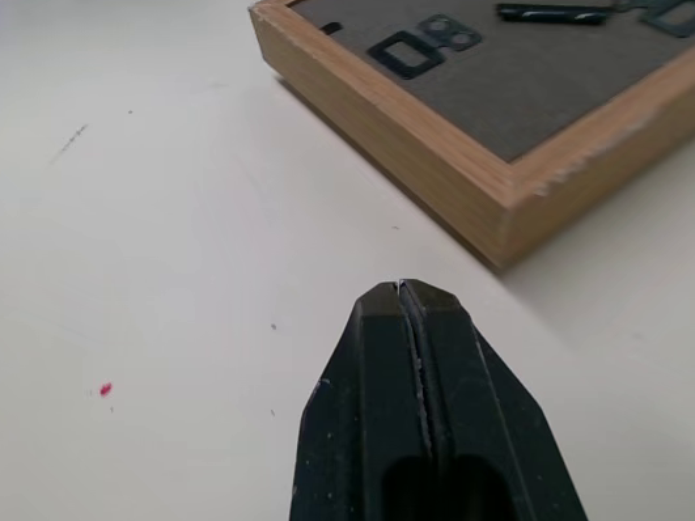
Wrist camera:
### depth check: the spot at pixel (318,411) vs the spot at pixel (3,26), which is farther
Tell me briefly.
The spot at pixel (3,26) is further away.

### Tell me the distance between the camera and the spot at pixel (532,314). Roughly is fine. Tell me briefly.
12 centimetres from the camera.

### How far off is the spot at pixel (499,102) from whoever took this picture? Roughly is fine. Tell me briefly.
The depth is 13 centimetres.

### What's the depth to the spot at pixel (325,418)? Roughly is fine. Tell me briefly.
About 7 centimetres.

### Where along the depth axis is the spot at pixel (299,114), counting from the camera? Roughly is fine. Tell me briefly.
It's roughly 18 centimetres from the lens.

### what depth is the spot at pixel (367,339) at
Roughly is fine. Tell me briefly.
Looks like 7 centimetres.

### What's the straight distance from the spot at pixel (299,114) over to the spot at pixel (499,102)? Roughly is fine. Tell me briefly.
Looks like 7 centimetres.

